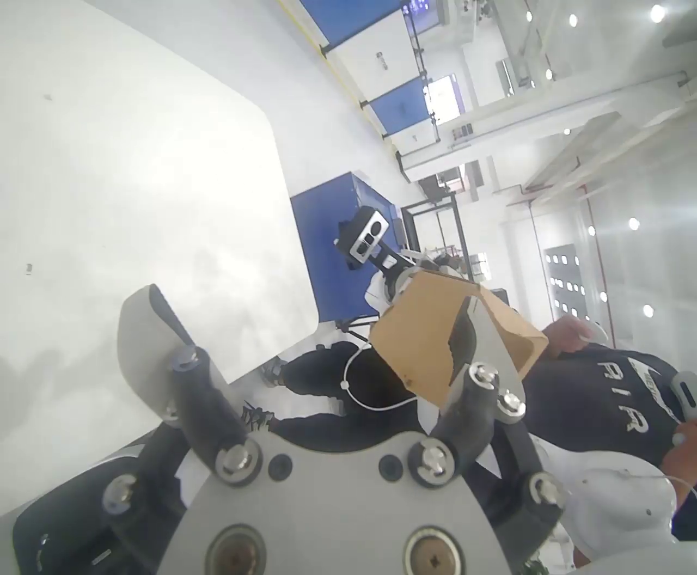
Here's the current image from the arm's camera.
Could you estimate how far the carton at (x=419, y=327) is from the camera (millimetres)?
It's about 198 mm away.
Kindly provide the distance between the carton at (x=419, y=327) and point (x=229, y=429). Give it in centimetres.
It comes to 16.0 cm.
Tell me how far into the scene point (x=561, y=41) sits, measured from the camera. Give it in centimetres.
Point (x=561, y=41) sits about 409.4 cm away.
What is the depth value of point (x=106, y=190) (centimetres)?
It's 31.5 cm away.
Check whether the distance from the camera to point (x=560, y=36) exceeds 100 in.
yes
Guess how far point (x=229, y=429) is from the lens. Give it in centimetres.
6.6 cm.
